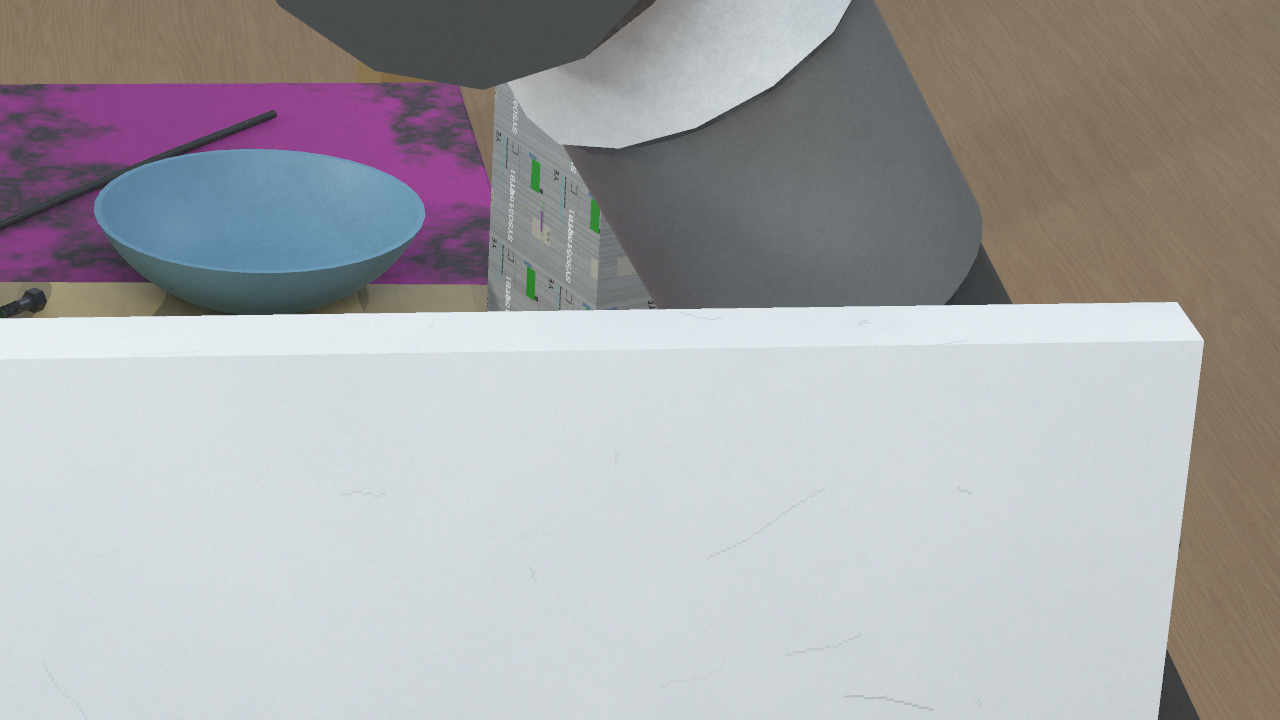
Operator: quick check: the bowl at (259, 227) or point (320, 575) closer to cam?
[A] point (320, 575)
[B] the bowl at (259, 227)
Robot: [A] point (320, 575)
Operator: quick check: point (1261, 377) or the bolt at (26, 303) closer to cam?
[A] point (1261, 377)
[B] the bolt at (26, 303)
Robot: [B] the bolt at (26, 303)
Operator: quick check: point (1049, 62) or point (494, 184) closer to cam?
[A] point (1049, 62)
[B] point (494, 184)
Robot: [B] point (494, 184)
Operator: quick check: point (201, 158) or point (371, 538) closer to cam?
[A] point (371, 538)
[B] point (201, 158)
Robot: [A] point (371, 538)
Operator: Tell me how far it is between the bolt at (26, 303) and the bowl at (259, 227).
[A] 0.13 meters
[B] 0.27 meters
Robot: [A] 0.13 meters
